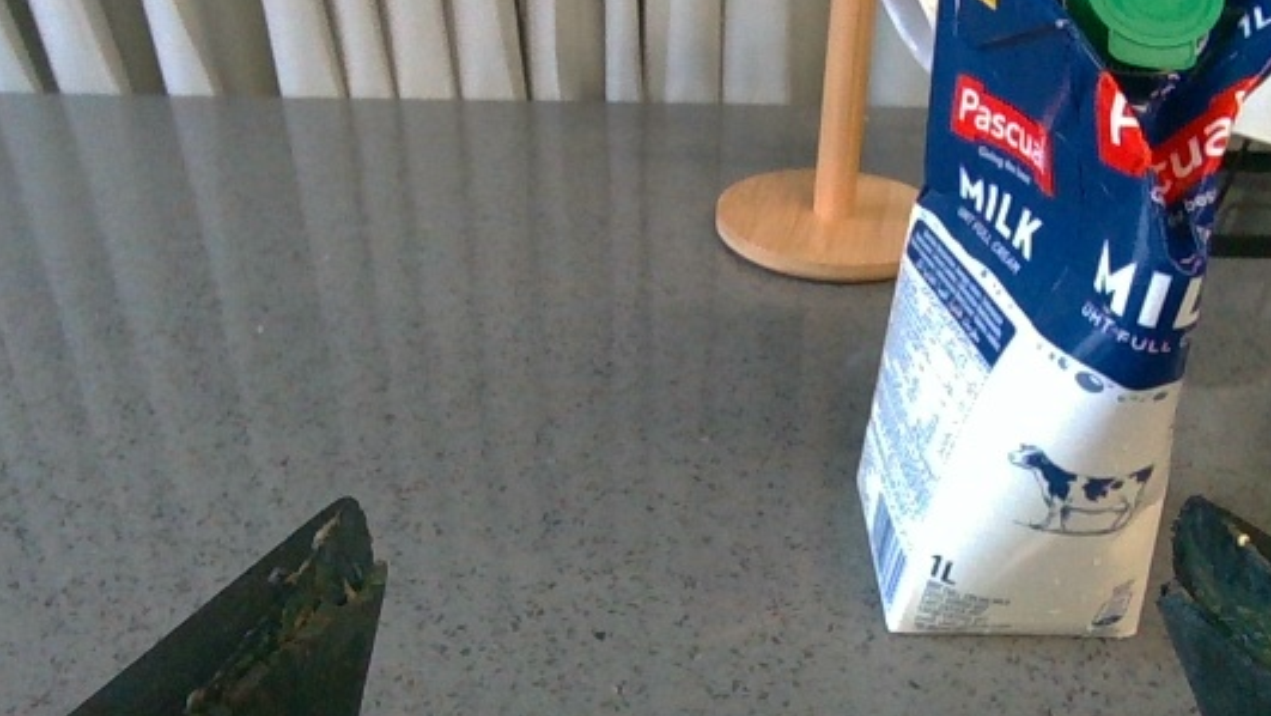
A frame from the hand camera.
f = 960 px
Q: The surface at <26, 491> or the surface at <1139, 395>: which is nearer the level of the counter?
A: The surface at <26, 491>
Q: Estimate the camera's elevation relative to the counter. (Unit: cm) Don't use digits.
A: Twenty-two centimetres
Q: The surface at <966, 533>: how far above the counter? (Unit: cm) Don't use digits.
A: Five centimetres
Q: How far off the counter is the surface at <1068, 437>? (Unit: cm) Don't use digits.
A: Nine centimetres
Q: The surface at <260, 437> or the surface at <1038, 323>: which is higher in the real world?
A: The surface at <1038, 323>
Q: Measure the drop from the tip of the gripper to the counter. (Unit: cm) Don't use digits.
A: Fifteen centimetres
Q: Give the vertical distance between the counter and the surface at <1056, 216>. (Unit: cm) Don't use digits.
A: Fourteen centimetres
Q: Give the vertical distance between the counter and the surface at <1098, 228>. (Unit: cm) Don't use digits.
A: Fourteen centimetres
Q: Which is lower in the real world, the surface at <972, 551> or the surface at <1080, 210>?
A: The surface at <972, 551>
